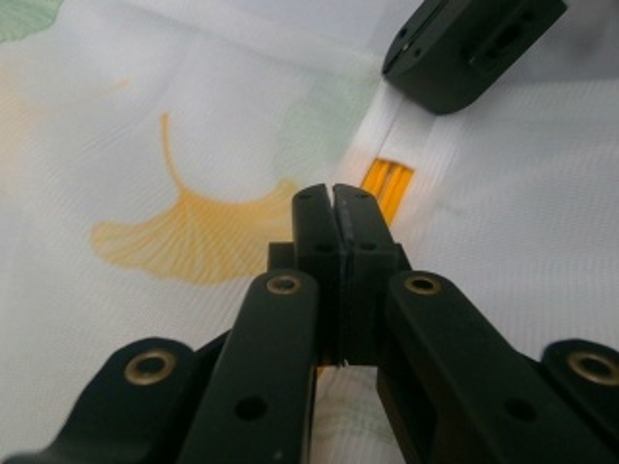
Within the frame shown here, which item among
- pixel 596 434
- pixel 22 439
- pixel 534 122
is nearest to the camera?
pixel 596 434

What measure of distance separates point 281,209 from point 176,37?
7.5 cm

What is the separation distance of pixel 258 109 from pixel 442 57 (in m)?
0.055

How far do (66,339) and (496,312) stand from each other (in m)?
0.113

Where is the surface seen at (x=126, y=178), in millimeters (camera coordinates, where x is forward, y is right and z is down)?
(125, -55, -16)

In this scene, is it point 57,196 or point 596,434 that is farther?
point 57,196

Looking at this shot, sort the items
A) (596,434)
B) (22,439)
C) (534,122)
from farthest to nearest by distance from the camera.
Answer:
(534,122) > (22,439) > (596,434)

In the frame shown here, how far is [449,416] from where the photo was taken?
0.156 feet

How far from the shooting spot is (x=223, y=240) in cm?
11.7

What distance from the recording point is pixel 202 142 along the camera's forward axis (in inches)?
5.03

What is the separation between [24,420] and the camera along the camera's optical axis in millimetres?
104

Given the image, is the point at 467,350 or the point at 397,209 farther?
the point at 397,209

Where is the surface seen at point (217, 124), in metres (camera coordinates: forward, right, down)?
(0.130, -0.029, -0.033)

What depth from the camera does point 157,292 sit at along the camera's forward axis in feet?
0.371

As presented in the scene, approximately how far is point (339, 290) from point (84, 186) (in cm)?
9.4

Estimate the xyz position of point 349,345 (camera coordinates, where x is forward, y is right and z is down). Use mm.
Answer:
(76, 7, 21)

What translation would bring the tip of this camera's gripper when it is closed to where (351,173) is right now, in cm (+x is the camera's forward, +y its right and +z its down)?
(1.2, 0.9, -1.2)

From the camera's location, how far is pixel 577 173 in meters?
0.118

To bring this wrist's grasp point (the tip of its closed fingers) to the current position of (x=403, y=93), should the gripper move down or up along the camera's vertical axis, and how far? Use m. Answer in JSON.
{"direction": "up", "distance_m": 0.036}

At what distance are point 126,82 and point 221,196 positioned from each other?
5.5cm

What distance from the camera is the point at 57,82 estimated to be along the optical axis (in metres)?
0.138

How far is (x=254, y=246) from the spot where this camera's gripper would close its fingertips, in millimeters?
21

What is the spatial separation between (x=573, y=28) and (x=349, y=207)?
0.109 m

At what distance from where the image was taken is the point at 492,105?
125mm

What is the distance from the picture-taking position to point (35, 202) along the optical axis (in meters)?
0.124

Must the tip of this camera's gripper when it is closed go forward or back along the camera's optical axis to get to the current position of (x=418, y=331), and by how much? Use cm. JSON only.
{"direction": "back", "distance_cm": 5.3}

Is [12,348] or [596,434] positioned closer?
[596,434]
